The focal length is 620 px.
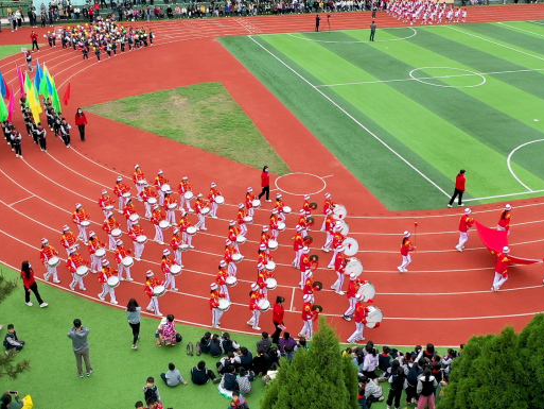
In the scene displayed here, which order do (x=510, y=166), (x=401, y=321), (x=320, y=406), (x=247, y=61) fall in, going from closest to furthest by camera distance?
1. (x=320, y=406)
2. (x=401, y=321)
3. (x=510, y=166)
4. (x=247, y=61)

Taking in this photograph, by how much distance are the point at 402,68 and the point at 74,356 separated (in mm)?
31644

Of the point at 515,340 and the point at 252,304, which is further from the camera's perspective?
the point at 252,304

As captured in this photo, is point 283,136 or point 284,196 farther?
point 283,136

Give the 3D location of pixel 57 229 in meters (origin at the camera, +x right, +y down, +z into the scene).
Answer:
(-7.73, 0.92, 22.18)

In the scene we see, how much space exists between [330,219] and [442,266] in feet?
13.1

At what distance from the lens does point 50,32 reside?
46.9m

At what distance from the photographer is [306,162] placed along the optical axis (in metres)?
28.3

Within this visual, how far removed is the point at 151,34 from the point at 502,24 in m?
29.7

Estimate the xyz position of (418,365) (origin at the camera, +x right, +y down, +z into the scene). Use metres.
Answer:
(3.35, 3.70, 14.50)

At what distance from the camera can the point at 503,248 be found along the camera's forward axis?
65.4 ft

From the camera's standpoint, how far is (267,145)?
2998cm

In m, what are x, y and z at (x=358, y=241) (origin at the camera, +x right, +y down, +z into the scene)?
(3.05, 1.31, 22.11)

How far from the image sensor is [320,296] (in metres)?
19.3

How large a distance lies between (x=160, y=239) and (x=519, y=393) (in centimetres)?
1567

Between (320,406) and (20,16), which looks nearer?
(320,406)

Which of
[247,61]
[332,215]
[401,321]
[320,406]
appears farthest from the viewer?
[247,61]

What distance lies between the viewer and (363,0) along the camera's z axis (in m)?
60.2

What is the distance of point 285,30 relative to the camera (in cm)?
5259

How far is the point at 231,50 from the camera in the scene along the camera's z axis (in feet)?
151

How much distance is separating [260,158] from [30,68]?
2064 centimetres

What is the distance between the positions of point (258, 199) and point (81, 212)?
6698 mm

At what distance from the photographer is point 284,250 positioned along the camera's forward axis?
21562 millimetres
